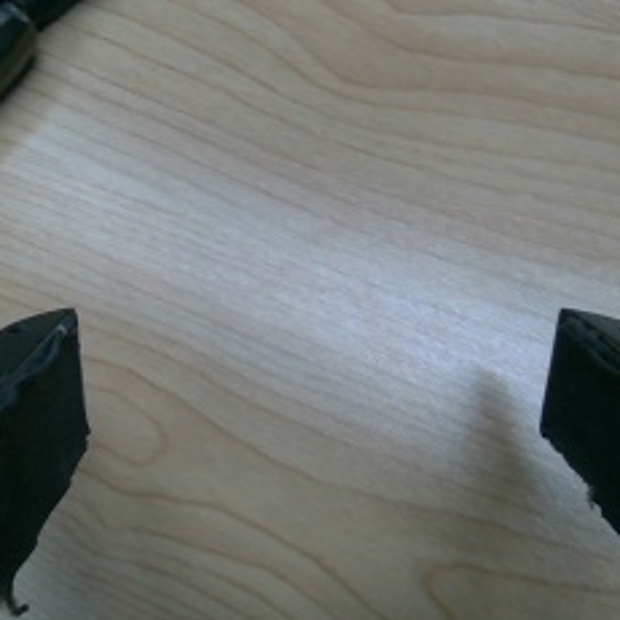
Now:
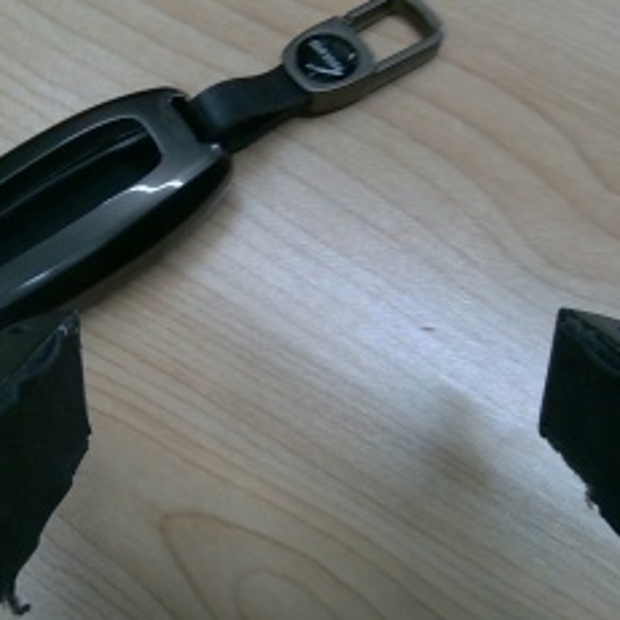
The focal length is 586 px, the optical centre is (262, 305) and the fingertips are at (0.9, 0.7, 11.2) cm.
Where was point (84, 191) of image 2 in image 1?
out of view
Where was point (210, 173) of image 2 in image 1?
[9, 31]
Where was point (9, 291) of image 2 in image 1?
out of view
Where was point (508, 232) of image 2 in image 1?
[306, 58]
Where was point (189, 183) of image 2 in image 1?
out of view
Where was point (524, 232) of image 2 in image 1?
[321, 56]
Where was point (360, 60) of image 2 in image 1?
out of view
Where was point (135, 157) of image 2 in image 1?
out of view
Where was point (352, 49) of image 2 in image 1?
out of view
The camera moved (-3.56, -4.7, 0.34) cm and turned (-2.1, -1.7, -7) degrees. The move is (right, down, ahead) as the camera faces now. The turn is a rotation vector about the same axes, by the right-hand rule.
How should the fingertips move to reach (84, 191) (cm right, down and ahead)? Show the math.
In image 1: out of view, so can't triangulate
Estimated depth ≈ 13.0 cm
Right of the camera = (x − centre x) × depth / focal length = (84 − 262) × 13.0 / 586 = -3.9 cm
Down from the camera = (y − centre y) × depth / focal length = (191 − 305) × 13.0 / 586 = -2.5 cm
Offset = (right, down, depth) − fingertips = (-3.9, -2.5, 13.0) − (0.9, 0.7, 11.2) = (-4.8, -3.2, 1.8) cm
Between the fingers? no
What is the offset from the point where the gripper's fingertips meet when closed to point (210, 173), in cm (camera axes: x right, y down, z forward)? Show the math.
In image 1: (9, 31)
Lens distortion: small
Without the rotation = (9, 31) rotated by (2.1, 1.7, 7) degrees = (61, -20)
Shift in y = -20 − 173 = -193 px
Pixels from centre = -20 − 305 = -325 px
Depth = (focal length × move down − pixels from centre × move ahead) / shift = (586 × (-4.7) − (-325) × 0.34) / (-193) = (-2754.2 − (-110.5)) / (-193) = -2643.7 / (-193) = 13.7 cm
Right of the camera = (x − centre x) × depth / focal length = (210 − 262) × 13.7 / 586 = -1.2 cm
Down from the camera = (y − centre y) × depth / focal length = (173 − 305) × 13.7 / 586 = -3.1 cm
Offset = (right, down, depth) − fingertips = (-1.2, -3.1, 13.7) − (0.9, 0.7, 11.2) = (-2.1, -3.8, 2.5) cm
Between the fingers? no
